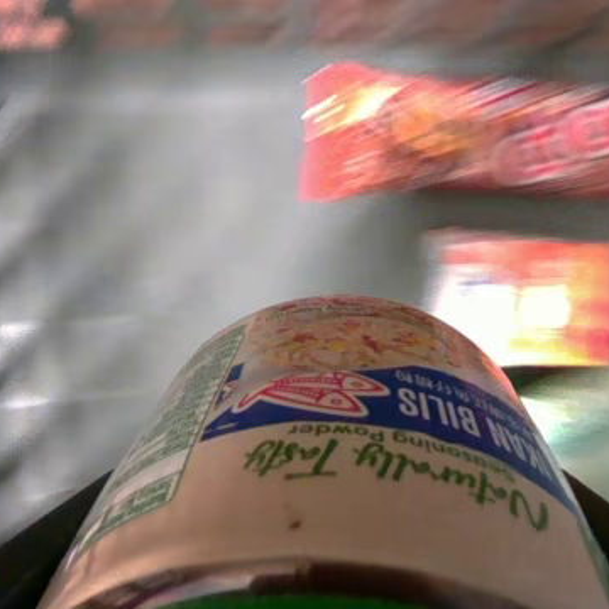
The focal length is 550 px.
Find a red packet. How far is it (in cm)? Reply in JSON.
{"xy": [405, 132], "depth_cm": 21.3}
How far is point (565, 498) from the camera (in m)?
0.07
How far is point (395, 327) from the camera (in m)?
0.09
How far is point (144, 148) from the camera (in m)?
0.21
